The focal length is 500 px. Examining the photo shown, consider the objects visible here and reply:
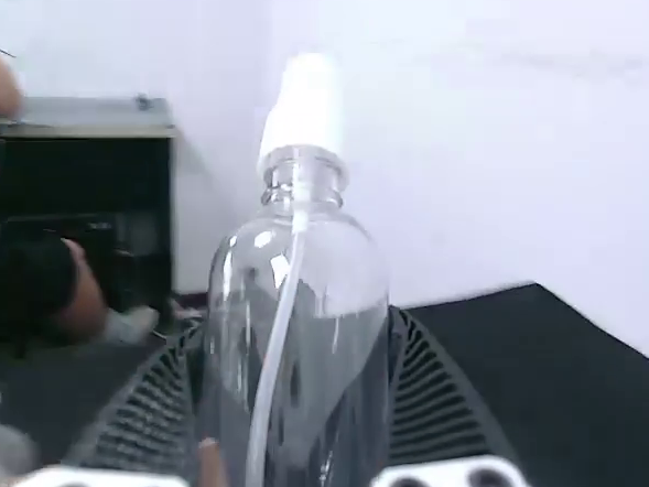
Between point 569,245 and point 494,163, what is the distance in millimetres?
141

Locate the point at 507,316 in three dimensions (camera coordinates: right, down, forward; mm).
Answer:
(157, 63, 434)

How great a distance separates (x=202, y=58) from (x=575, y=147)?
119.3cm

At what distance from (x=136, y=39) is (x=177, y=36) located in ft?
0.41

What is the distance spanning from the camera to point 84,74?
4.836 feet

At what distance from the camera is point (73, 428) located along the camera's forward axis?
32.5 cm

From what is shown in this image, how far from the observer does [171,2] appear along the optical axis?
1383mm

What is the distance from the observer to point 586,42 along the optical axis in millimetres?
479

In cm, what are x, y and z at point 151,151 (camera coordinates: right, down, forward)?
(-55.7, -29.6, 161.2)

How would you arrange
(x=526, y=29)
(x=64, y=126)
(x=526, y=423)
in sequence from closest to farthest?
(x=526, y=423)
(x=526, y=29)
(x=64, y=126)

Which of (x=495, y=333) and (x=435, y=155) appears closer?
(x=495, y=333)

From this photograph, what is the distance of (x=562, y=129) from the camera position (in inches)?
20.20

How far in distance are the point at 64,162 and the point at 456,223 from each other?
129.9cm

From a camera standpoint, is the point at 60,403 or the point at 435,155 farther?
the point at 435,155

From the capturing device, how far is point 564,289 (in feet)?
1.73

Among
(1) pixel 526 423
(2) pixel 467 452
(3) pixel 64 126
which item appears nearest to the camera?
(2) pixel 467 452

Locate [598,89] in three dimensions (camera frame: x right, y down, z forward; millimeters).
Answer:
(255, -143, 472)

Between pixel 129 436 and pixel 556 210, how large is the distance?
0.52 m

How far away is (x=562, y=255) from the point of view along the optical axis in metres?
0.53

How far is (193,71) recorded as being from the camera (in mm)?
1460

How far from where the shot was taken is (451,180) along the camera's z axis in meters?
0.69

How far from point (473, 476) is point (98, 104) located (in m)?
1.68
